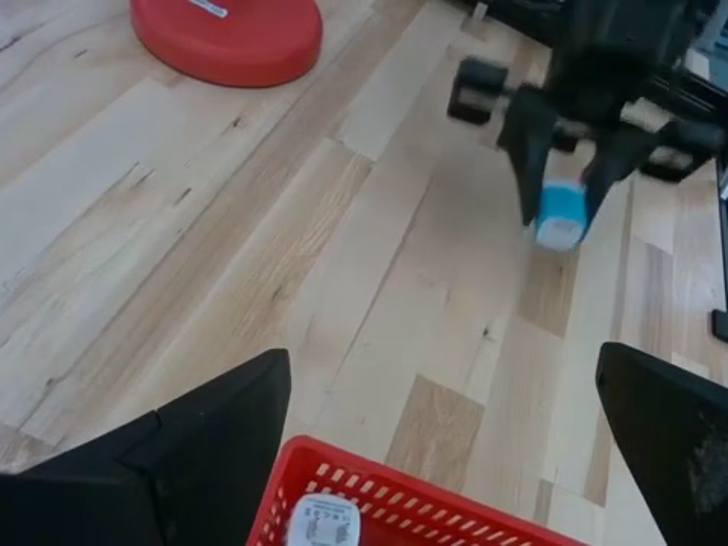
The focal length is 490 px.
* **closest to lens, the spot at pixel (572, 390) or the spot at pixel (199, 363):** spot at pixel (199, 363)
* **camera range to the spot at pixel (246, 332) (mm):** 285
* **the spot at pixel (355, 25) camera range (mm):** 475
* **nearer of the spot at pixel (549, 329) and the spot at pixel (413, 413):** spot at pixel (413, 413)
